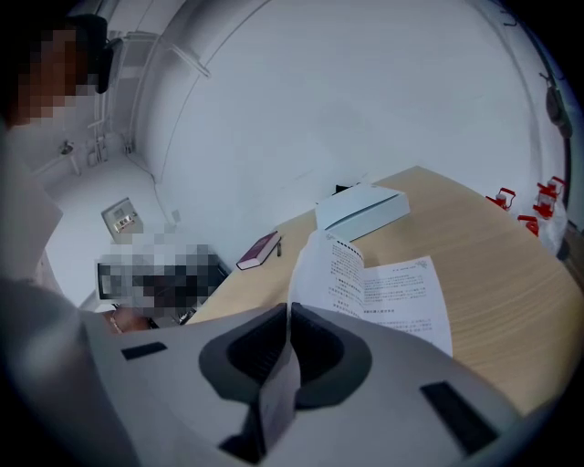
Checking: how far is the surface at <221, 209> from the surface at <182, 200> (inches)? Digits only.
28.3

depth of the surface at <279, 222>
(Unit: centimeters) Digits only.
103.5

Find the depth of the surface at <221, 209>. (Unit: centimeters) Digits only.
121.8

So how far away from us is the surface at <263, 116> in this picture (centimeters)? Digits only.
64.8

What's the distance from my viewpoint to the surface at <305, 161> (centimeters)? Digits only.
72.7

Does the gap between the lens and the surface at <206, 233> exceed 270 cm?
no

